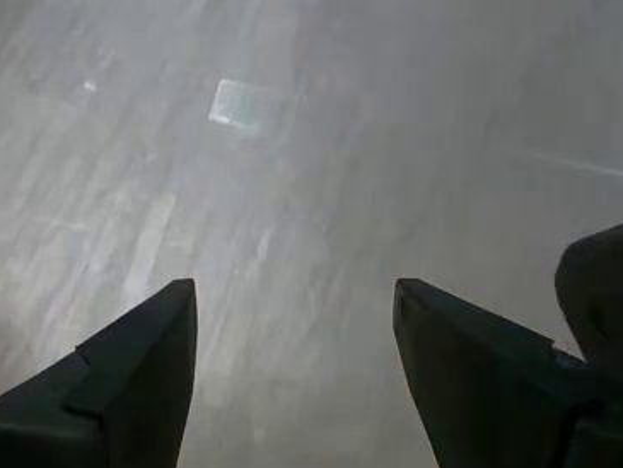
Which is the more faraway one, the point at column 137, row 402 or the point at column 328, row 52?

The point at column 328, row 52.

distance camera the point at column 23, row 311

196 mm.

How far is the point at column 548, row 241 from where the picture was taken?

245 mm.

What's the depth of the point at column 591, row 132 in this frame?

270 mm.

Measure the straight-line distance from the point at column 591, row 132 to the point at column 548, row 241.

63 mm.

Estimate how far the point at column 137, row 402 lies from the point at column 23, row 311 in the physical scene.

156 mm.

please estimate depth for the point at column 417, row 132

254 mm.

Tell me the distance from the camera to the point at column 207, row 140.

234 mm.

